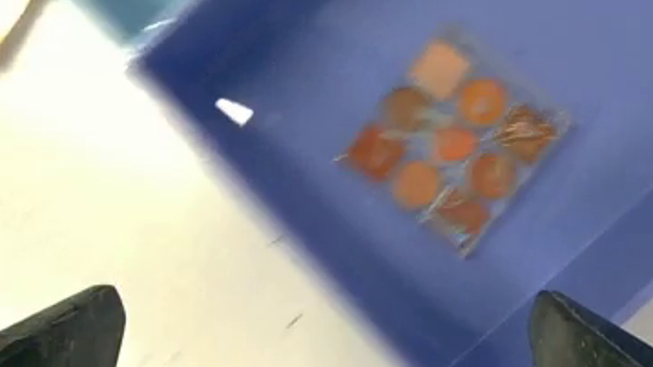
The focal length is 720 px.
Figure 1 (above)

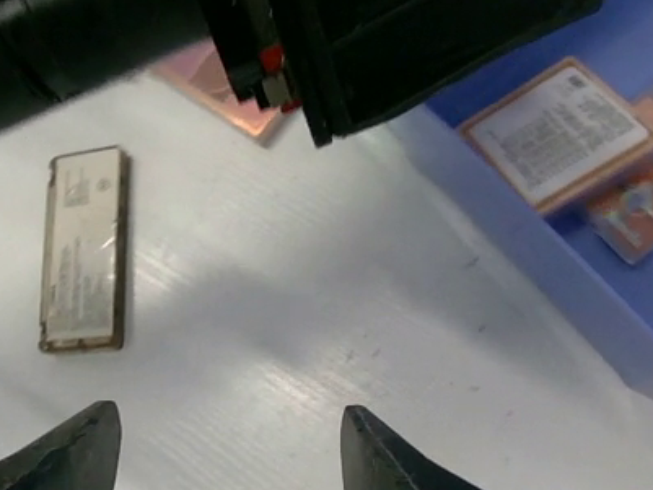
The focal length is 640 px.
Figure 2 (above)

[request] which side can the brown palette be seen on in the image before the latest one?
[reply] right
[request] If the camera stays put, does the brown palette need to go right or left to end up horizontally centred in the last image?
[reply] right
